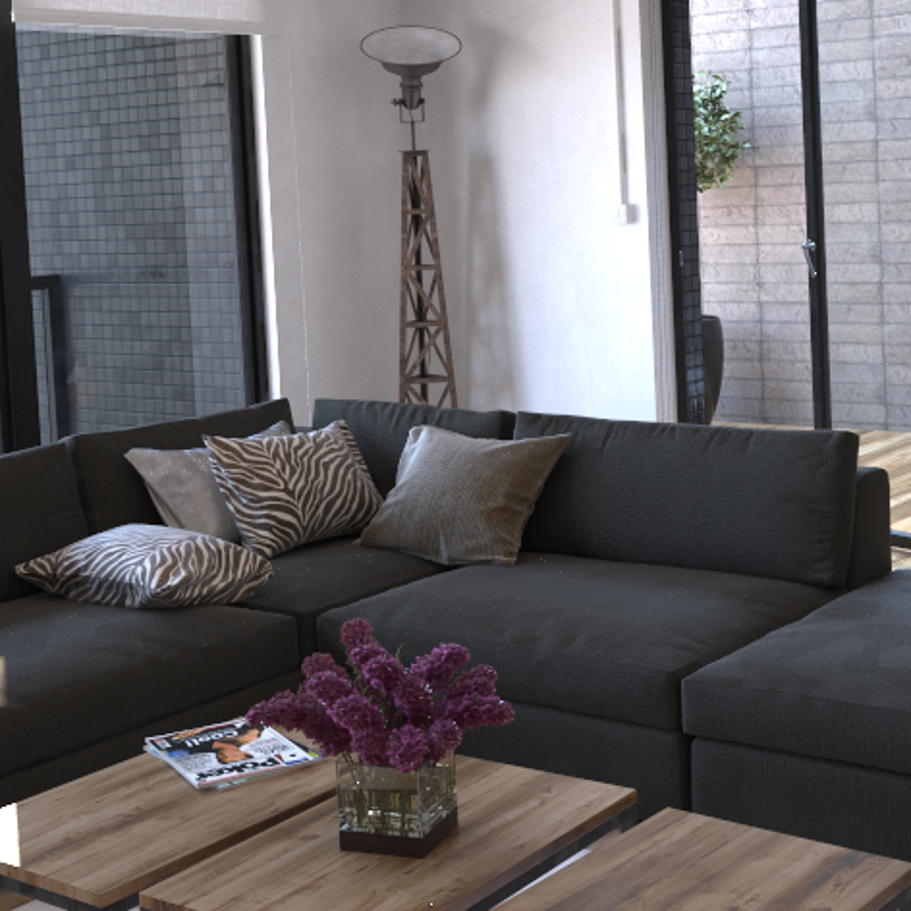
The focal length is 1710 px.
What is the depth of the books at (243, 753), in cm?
287.5
